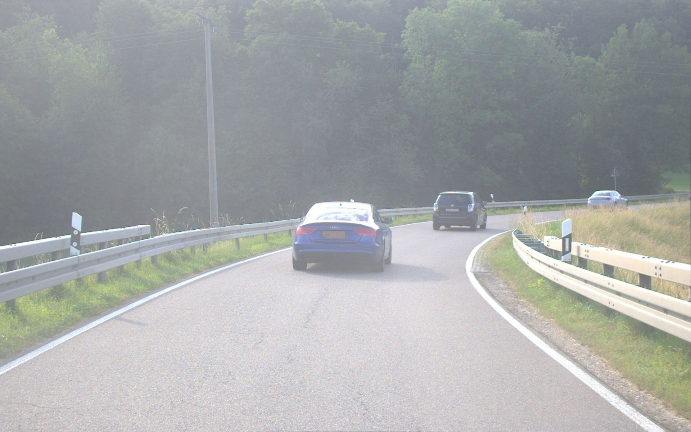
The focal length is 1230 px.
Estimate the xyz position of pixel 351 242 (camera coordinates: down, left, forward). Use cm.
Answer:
(57, -16, 2297)

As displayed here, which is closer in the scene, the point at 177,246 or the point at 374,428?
the point at 374,428

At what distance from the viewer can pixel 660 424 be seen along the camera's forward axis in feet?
29.7

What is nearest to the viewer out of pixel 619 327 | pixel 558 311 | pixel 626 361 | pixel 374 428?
pixel 374 428

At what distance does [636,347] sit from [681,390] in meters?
2.70

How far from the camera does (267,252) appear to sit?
30.5 metres

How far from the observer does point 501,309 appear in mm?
17680

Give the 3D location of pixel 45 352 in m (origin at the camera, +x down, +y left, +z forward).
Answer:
(1.42, 3.01, 12.45)

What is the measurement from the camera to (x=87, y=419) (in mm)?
9025

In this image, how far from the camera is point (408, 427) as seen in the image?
8.80 m

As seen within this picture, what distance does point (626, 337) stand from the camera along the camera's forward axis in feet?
43.6

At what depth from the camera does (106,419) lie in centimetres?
906

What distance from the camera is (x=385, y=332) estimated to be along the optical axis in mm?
14553

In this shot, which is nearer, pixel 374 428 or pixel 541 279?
pixel 374 428

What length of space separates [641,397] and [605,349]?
2.72 metres

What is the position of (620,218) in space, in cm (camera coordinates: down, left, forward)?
(31, -1297, 5773)

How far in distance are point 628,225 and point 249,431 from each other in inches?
1976

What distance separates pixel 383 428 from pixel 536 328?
7112 mm

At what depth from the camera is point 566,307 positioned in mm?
16970

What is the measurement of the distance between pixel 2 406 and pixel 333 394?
2636 mm

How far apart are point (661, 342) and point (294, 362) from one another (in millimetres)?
3698

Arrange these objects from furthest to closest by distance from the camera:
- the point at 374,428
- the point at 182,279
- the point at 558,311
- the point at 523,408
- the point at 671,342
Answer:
the point at 182,279 > the point at 558,311 > the point at 671,342 > the point at 523,408 > the point at 374,428
